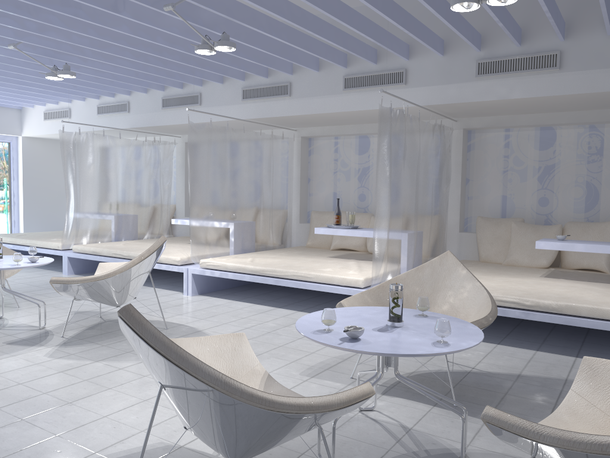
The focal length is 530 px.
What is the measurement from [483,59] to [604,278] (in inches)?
89.1

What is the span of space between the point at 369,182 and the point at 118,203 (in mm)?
3515

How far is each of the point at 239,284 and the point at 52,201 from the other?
5.20 metres

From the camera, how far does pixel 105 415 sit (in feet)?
8.63

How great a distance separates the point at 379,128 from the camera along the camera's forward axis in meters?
4.38

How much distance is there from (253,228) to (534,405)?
169 inches

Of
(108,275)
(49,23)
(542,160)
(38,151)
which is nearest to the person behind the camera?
(108,275)

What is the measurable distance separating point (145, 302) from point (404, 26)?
3528 mm

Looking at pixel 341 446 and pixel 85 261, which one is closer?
pixel 341 446

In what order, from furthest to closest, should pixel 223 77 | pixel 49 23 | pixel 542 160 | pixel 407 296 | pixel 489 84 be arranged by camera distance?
pixel 223 77
pixel 542 160
pixel 489 84
pixel 49 23
pixel 407 296

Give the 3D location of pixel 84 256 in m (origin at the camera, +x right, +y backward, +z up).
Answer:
(-2.75, -6.60, -0.34)

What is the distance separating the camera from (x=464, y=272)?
132 inches

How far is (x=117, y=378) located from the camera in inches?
124

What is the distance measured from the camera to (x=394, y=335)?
7.27 feet

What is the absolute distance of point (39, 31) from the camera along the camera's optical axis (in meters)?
4.59

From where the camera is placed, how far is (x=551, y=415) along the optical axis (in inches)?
78.0

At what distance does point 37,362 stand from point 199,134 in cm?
299

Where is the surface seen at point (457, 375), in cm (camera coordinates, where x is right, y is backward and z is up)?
(95, -331, -92)

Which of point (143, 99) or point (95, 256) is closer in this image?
point (95, 256)

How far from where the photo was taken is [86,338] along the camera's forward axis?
397cm

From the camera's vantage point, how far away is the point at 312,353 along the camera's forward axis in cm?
370

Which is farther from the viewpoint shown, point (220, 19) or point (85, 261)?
point (85, 261)

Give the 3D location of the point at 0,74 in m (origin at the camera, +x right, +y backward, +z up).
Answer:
(-3.67, -6.35, 1.85)
